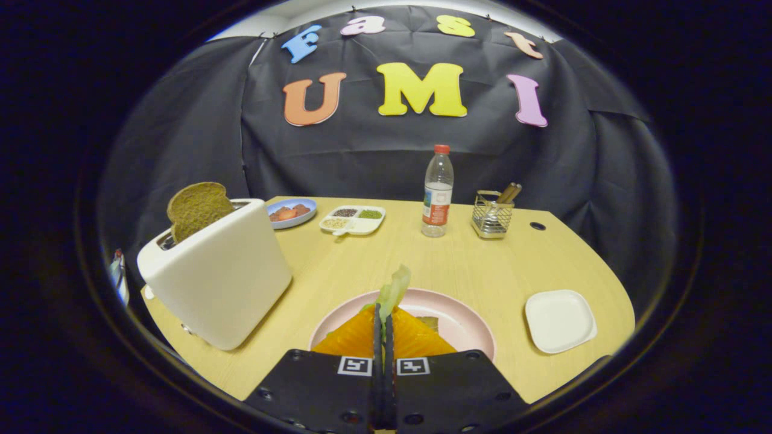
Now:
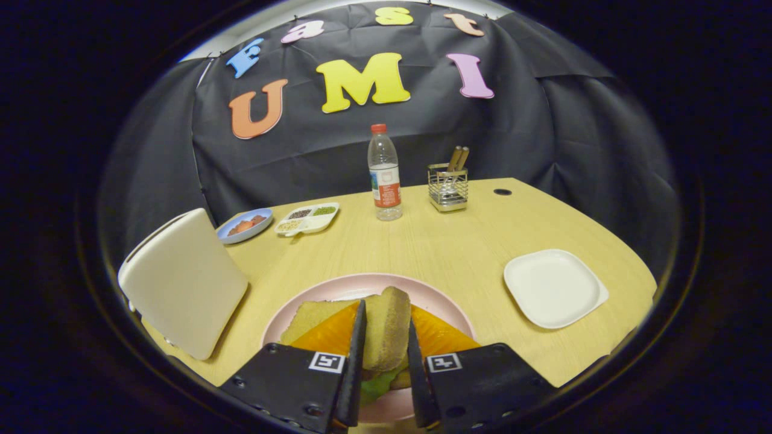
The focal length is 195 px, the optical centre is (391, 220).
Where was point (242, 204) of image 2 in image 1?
[282, 188]
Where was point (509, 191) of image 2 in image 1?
[543, 227]
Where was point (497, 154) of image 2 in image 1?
[539, 184]
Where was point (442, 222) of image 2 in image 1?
[481, 247]
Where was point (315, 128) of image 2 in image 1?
[368, 128]
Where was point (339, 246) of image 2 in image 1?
[385, 255]
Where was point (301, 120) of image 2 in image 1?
[355, 117]
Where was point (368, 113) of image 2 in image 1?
[423, 122]
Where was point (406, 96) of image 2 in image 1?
[463, 112]
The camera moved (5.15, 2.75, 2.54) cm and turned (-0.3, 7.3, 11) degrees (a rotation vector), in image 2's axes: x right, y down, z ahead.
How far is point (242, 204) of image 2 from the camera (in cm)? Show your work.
Match in image 1: (282, 188)
Lens distortion: too large to triangulate
Depth ≈ 71.3 cm
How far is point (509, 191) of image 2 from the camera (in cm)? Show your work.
Match in image 1: (543, 227)
Lens distortion: too large to triangulate
Depth ≈ 52.9 cm
